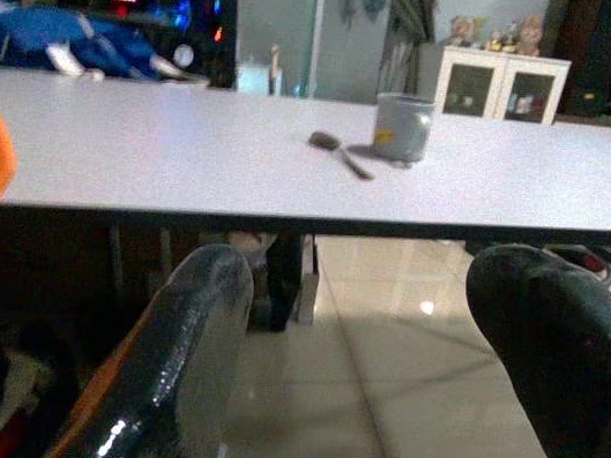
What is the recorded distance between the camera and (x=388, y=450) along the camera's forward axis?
102.4 centimetres

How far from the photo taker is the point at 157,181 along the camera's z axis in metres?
0.445

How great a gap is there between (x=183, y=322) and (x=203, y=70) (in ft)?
4.373

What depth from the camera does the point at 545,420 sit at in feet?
0.250

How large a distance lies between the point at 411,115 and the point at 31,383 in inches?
31.32

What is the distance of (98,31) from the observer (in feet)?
3.527

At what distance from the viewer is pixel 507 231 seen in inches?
17.00

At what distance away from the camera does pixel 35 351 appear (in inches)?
35.46

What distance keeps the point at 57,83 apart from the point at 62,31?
252 millimetres

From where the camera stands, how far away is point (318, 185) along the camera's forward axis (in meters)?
0.490

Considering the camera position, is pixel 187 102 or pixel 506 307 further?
pixel 187 102

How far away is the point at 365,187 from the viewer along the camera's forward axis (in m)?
0.497

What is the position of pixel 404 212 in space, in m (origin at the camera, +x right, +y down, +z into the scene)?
(0.094, -0.015, 0.435)

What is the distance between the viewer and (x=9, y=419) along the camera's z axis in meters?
0.795

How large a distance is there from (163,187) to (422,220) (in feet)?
0.781

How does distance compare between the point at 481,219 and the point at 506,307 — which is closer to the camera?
the point at 506,307

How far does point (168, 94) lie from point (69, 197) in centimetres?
57.6

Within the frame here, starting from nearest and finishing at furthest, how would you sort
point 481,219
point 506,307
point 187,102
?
point 506,307
point 481,219
point 187,102

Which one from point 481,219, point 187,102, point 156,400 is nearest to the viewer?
point 156,400

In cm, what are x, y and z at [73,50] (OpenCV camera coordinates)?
(-51.1, -39.5, 105.2)

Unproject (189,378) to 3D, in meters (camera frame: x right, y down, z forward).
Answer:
(-0.015, 0.020, 0.063)

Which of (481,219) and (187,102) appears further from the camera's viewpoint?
(187,102)

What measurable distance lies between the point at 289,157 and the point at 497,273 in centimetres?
49.9
